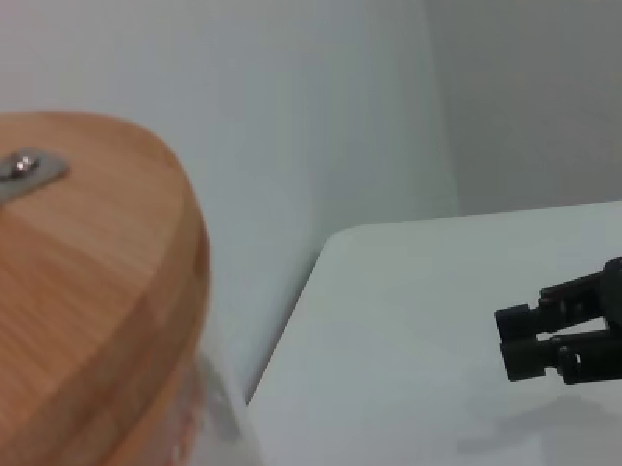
The distance between the lens and point <186, 80> is 22.2 inches.
For point <240, 217> versus point <317, 17>, closer to the camera is point <240, 217>.
From the camera, point <421, 27> is more distant than point <170, 14> by 20.8 inches.
